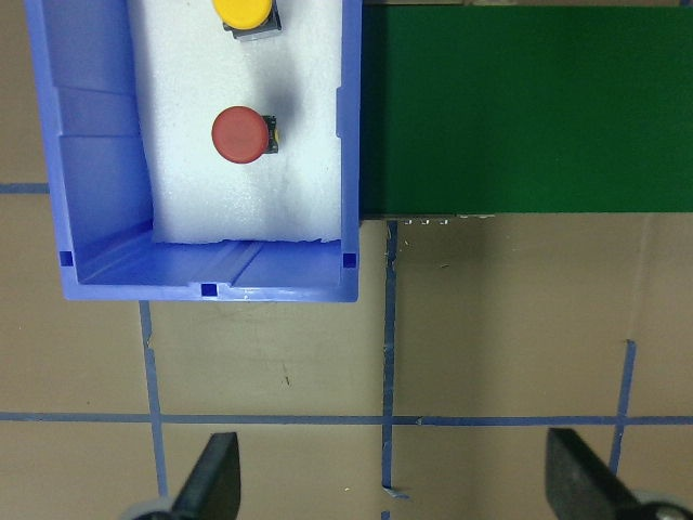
how much further forward from the jaw tips to the yellow button
Measure in inches. Roughly is fine. Answer in a sentence. The gripper's remaining advance to be level with the yellow button is 7 inches.
how much do i slide the jaws over and up or down so they're lined up on the yellow button
Measure in inches. Roughly is fine. Answer in a sentence. In the plane perpendicular to the gripper's axis, the tool must move to align with the yellow button by 3 inches left and 8 inches up.
